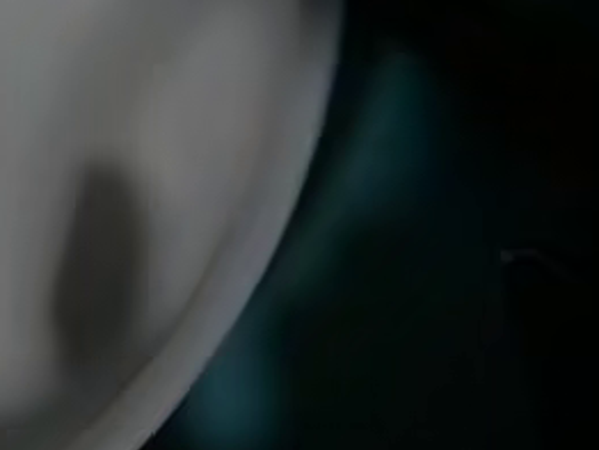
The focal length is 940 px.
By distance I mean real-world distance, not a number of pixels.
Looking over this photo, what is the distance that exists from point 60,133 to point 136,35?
0.88 inches

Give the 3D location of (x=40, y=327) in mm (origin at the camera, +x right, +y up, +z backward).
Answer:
(-42, -17, -150)

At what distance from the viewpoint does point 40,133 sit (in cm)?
16.1

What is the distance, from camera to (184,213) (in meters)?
0.143

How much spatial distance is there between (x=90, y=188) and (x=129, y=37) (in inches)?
1.04

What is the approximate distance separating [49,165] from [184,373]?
6.9 centimetres

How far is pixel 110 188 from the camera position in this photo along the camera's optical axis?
153mm

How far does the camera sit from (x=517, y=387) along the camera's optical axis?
0.099 m

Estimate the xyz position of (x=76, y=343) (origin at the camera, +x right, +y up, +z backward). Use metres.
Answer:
(-0.035, -0.019, -0.147)

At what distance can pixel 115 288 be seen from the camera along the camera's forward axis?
147 millimetres

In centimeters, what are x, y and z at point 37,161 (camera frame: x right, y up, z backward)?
(-4.6, 1.1, -16.0)

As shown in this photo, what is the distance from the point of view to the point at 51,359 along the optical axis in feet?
0.483

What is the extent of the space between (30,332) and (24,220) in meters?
0.020

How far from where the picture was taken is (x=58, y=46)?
0.162m

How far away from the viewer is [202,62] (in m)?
0.143

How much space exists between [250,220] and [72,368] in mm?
54

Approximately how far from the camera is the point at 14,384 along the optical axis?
14.8 centimetres
